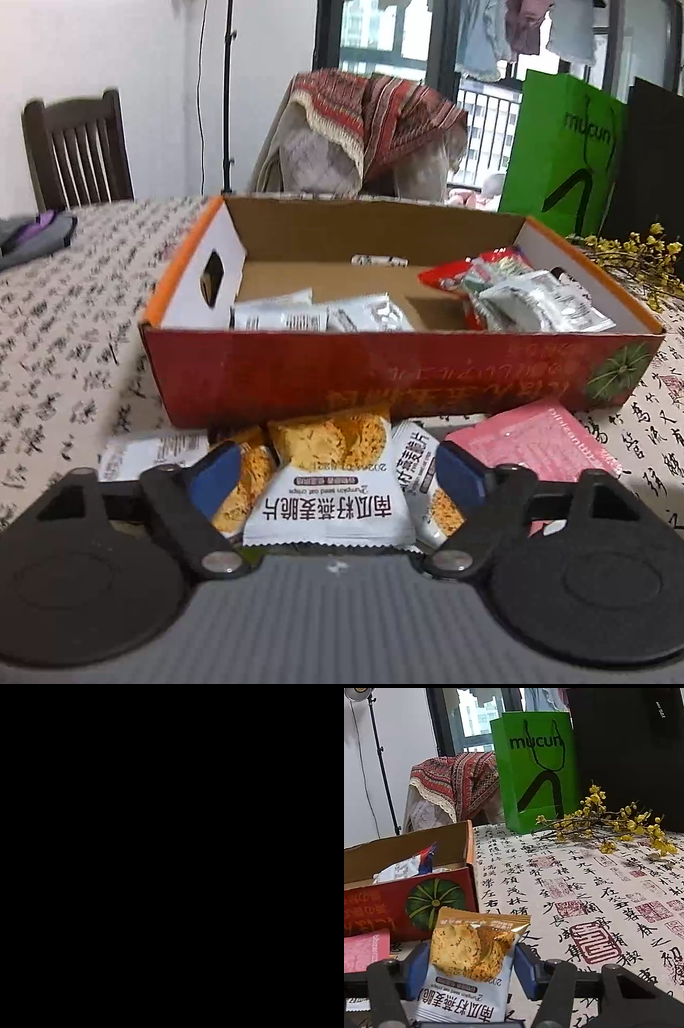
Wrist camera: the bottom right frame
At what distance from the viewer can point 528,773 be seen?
555 mm

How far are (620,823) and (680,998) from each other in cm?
35.4

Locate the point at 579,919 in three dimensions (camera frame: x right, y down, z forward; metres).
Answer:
(0.068, 0.060, 0.262)

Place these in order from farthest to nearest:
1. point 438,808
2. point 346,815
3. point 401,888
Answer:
1. point 346,815
2. point 438,808
3. point 401,888

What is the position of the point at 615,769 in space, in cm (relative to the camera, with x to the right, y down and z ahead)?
(22.1, -19.2, 52.6)

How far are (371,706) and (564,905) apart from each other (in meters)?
1.83

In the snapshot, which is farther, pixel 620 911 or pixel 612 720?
pixel 612 720

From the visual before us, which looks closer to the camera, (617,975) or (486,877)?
(617,975)

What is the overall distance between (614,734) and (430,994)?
572 mm

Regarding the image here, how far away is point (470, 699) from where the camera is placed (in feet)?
6.52

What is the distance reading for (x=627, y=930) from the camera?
23.2 cm

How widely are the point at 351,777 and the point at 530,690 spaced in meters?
1.87

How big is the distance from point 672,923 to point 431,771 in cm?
120.1

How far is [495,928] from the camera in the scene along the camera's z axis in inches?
5.66

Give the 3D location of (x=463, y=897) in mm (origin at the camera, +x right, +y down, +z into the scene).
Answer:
(-46, 36, 240)

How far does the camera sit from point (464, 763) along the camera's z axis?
3.670 ft

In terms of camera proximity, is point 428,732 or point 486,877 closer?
point 486,877

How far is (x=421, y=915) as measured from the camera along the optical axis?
0.24 metres

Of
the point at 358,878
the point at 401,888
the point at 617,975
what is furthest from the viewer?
the point at 358,878

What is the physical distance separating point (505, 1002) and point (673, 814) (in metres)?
0.54

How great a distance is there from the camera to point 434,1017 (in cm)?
11.2

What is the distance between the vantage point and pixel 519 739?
0.53 metres

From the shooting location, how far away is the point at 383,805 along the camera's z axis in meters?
1.69
